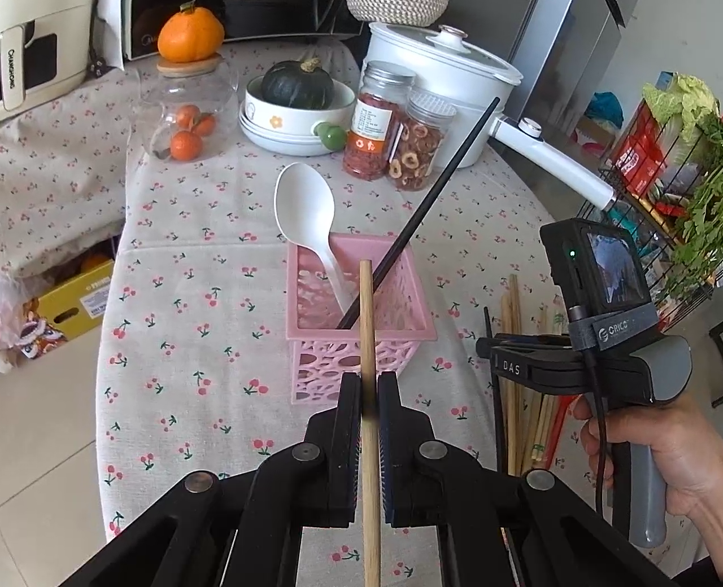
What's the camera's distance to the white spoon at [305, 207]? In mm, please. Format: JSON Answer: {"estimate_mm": 191}
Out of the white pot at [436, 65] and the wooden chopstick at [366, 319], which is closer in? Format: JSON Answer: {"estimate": "wooden chopstick"}
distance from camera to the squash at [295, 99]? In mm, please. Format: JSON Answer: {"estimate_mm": 383}
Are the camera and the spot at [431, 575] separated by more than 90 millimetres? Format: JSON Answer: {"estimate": true}
